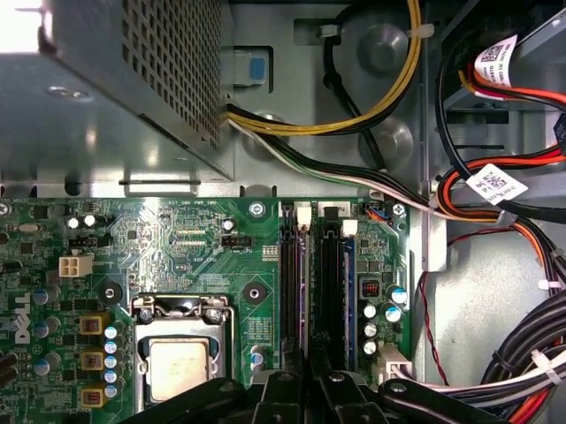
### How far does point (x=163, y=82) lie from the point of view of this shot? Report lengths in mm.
around 79 millimetres

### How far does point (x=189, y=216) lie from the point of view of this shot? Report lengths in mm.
around 181 millimetres

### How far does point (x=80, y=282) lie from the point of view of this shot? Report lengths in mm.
around 180 millimetres

